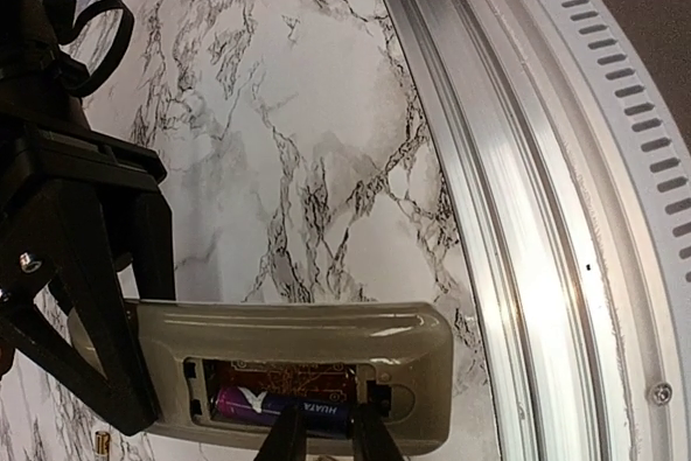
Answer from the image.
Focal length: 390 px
Which horizontal direction in the frame leads the purple-wrapped cylindrical battery @ (326,418) to the small gold-ended battery @ (103,435)?

left

Hey, if I want the gripper to keep clear of the small gold-ended battery @ (103,435), should it head down or up in the picture?

up

Moving the purple-wrapped cylindrical battery @ (326,418) so it sits at the small gold-ended battery @ (103,435): farther from the camera, or closer to the camera?

farther

